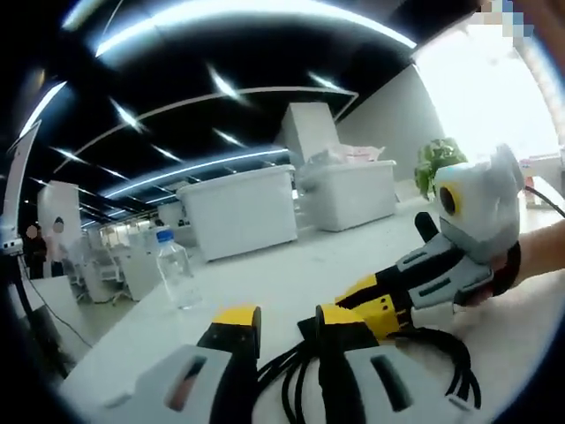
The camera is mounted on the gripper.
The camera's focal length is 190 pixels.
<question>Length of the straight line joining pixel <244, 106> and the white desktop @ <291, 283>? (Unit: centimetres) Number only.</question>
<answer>342</answer>
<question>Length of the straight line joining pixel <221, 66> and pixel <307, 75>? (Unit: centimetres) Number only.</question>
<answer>132</answer>
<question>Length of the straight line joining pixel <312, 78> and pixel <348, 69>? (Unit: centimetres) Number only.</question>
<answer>60</answer>
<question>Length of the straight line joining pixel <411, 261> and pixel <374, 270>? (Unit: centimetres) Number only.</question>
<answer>16</answer>
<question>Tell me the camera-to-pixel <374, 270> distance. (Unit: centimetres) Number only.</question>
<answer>29</answer>
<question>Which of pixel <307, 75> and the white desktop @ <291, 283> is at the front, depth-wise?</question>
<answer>white desktop @ <291, 283></answer>
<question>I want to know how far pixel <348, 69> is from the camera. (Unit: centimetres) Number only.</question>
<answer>216</answer>
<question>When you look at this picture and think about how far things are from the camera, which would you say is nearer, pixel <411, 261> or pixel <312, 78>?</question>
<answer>pixel <411, 261></answer>
